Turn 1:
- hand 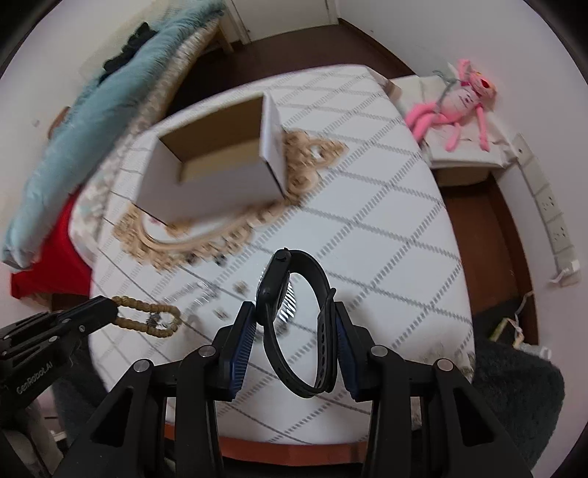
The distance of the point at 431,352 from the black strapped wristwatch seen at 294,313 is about 0.140m.
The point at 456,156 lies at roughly 0.463m from the camera.
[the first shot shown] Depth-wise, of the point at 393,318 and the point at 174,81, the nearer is the point at 393,318.
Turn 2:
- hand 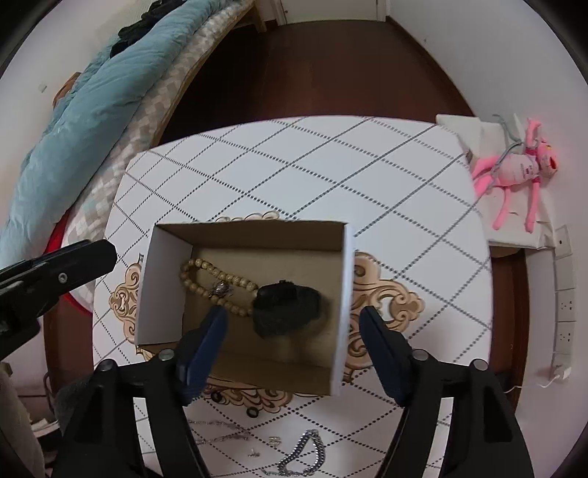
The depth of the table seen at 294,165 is 0.254m.
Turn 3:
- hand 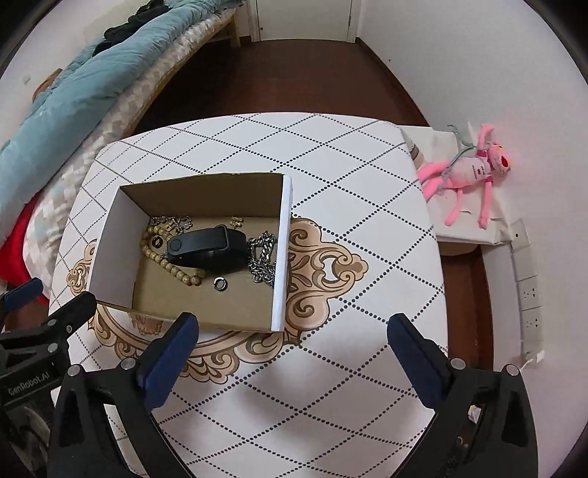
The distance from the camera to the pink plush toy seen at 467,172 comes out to 0.494m.
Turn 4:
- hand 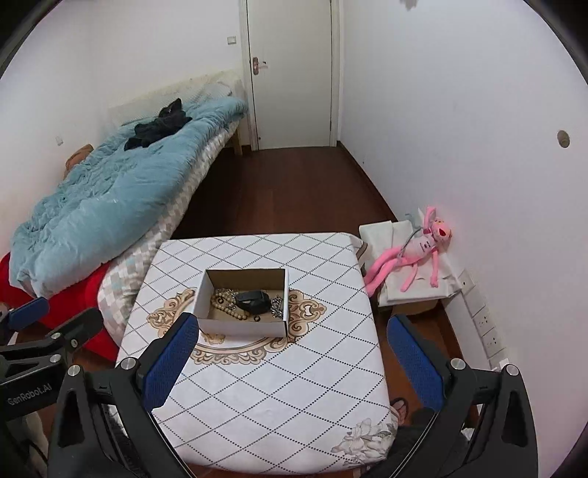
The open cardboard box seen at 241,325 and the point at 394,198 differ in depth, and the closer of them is the open cardboard box seen at 241,325.
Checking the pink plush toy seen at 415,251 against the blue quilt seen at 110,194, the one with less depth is the blue quilt.
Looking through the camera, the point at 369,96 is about 1.274m away.
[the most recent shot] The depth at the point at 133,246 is 0.584m.
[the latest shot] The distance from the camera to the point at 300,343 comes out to 0.411m.
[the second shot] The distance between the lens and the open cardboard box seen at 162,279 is 0.198m.
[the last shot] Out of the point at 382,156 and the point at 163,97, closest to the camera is the point at 382,156.
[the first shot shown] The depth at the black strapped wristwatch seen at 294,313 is 0.211m.
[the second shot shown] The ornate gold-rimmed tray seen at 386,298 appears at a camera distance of 0.199m.
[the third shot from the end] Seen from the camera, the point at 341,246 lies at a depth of 0.198m.
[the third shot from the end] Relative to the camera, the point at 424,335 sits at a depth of 0.181m.
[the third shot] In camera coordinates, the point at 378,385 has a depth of 0.178m.
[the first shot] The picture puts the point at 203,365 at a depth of 0.067m.
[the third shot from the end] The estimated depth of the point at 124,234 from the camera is 0.286m.
